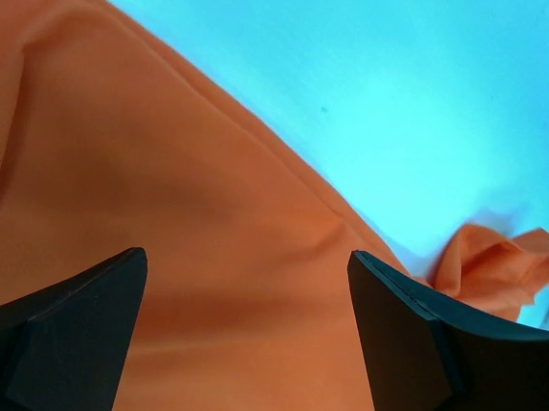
> i need the depth for the spot at pixel (36,302)
Around 88mm.
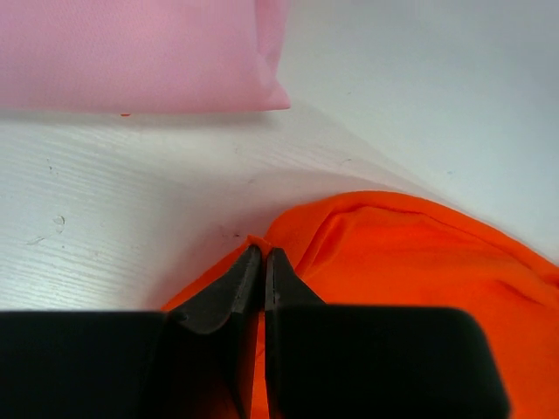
> i need the depth for the spot at pixel (344,216)
Around 211mm.
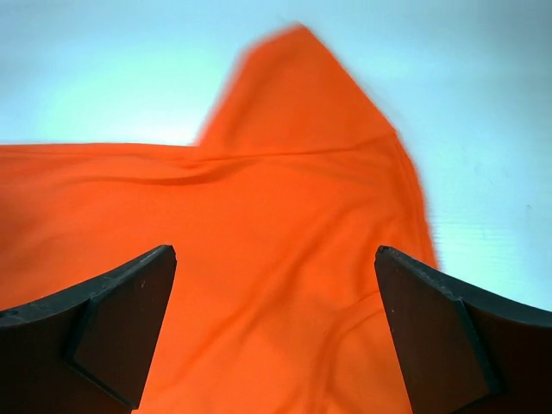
> i need the depth for the spot at pixel (179,323)
Around 296mm.
